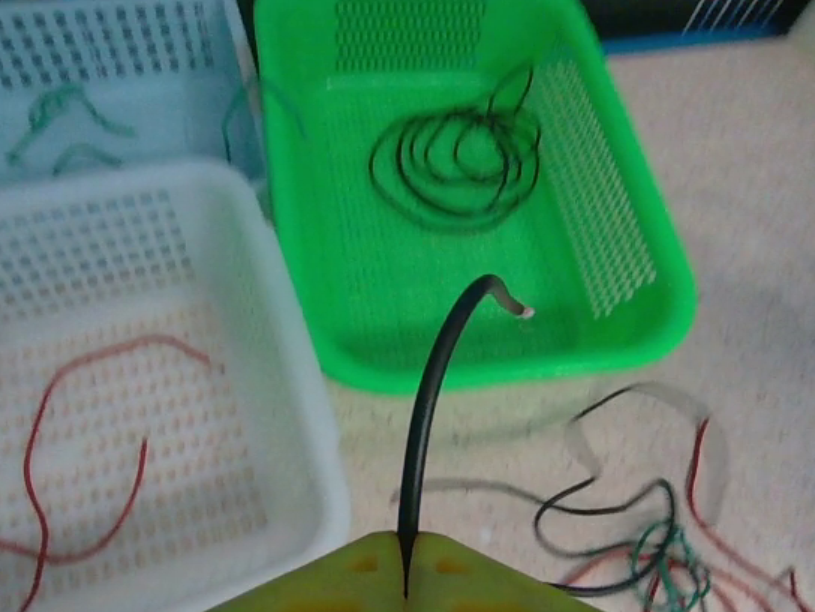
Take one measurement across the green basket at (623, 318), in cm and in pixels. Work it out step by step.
True size ≈ 26.6 cm
Opposite edges: (272, 201), (647, 165)
Size in pixels = sqrt((647 - 272)^2 + (201 - 165)^2) = 377 px
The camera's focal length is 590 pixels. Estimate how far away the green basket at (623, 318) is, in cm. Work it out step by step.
Distance = focal length * true size / size in pixels = 590 * 26.6 / 377 = 41.6 cm
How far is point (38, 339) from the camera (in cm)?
40.5
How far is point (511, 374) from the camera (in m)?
0.339
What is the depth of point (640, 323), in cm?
39.5
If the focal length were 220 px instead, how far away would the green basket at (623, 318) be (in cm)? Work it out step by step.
Distance = focal length * true size / size in pixels = 220 * 26.6 / 377 = 15.5 cm
